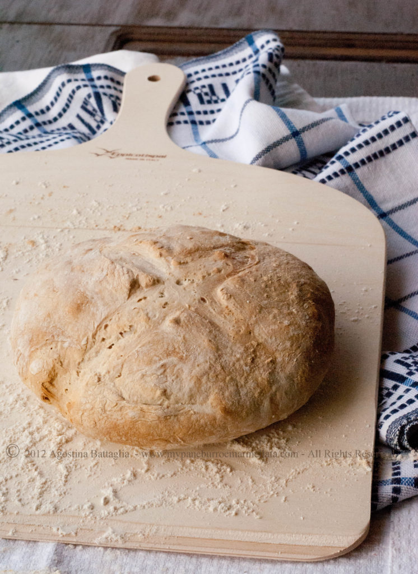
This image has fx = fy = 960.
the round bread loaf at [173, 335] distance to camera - 660 mm
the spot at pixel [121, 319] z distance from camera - 674 mm
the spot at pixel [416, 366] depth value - 731 mm
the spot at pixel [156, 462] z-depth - 672 mm
